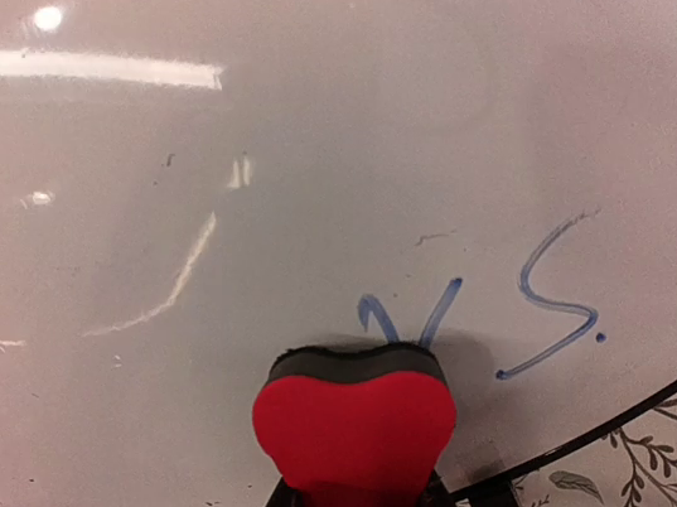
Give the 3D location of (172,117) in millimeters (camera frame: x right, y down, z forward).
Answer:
(-31, -25, 73)

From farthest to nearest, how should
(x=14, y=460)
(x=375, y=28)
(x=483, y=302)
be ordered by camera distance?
1. (x=14, y=460)
2. (x=483, y=302)
3. (x=375, y=28)

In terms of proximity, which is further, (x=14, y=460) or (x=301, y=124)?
(x=14, y=460)

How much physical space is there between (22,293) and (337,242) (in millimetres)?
79

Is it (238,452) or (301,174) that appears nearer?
(301,174)

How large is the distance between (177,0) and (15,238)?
64 millimetres

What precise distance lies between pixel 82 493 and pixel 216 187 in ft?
0.41

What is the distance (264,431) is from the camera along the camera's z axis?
76 millimetres

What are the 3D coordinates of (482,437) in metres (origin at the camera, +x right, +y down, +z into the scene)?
(0.039, 0.050, 0.106)

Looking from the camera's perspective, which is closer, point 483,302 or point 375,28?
point 375,28

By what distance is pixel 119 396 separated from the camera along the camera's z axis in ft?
0.32

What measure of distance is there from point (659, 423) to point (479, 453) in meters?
0.08

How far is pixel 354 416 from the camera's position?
0.07m

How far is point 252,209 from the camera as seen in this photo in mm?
80

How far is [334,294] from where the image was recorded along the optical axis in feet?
0.29

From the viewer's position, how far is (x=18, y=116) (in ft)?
0.23

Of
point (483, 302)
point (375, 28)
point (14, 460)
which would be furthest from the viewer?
point (14, 460)

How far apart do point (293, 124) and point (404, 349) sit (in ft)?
0.16

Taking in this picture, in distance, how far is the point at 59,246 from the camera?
0.08 meters

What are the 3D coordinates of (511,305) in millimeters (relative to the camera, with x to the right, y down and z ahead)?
(38, 12, 89)

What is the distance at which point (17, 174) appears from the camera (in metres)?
0.07

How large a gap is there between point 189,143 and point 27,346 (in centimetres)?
7.3

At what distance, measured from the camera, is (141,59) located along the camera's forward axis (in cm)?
6.8
